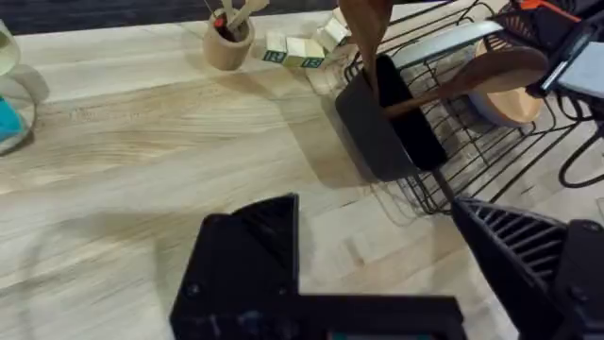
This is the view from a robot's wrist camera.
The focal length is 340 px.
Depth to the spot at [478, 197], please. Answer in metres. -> approximately 0.612 m
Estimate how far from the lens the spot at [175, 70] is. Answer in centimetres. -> approximately 45.8 cm
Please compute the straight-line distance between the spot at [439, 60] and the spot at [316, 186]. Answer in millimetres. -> approximately 375 mm
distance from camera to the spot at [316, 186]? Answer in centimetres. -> approximately 49.7 cm
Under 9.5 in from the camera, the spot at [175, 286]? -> no
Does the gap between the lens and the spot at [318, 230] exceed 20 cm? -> yes
